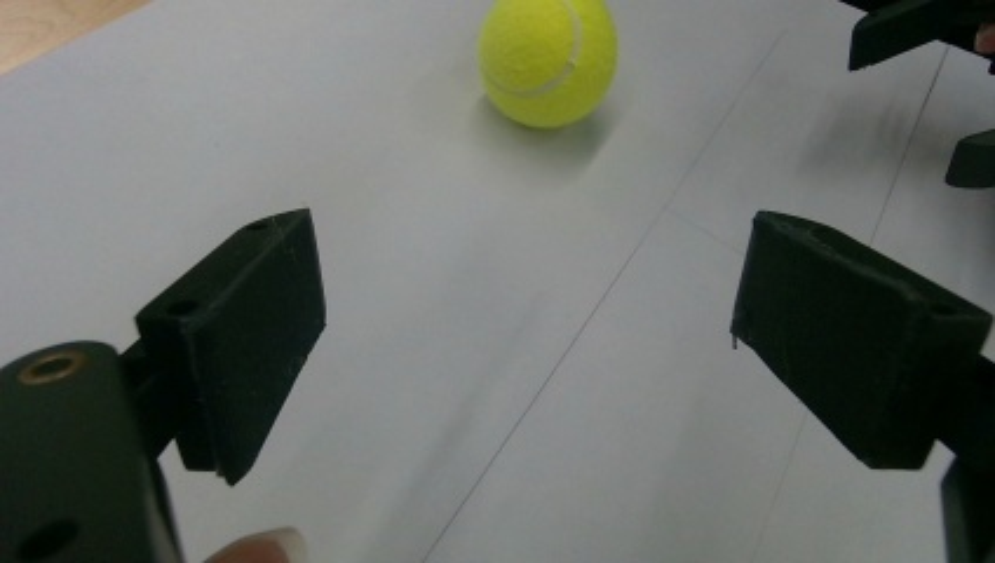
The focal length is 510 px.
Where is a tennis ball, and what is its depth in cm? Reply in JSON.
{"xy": [547, 48], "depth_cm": 21.4}
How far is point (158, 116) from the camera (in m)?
0.245
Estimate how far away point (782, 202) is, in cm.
25.9
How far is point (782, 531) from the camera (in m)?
0.180
